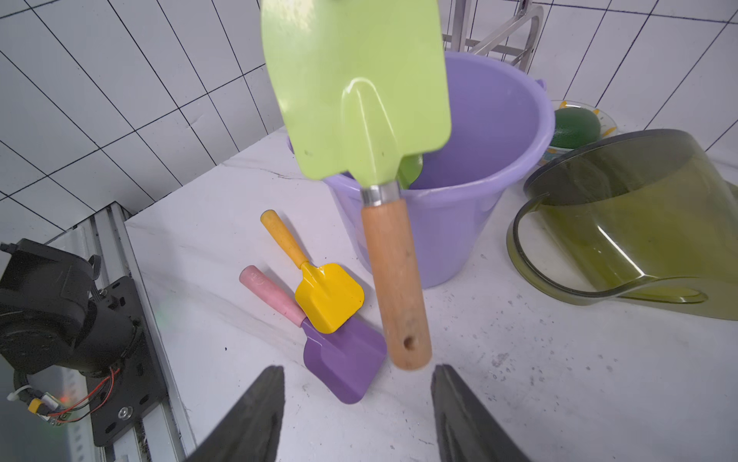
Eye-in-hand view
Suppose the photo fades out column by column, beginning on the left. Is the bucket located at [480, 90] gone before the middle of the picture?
no
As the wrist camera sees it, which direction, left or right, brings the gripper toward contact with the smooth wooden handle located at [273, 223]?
left
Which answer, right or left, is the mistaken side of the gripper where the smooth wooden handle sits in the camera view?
right
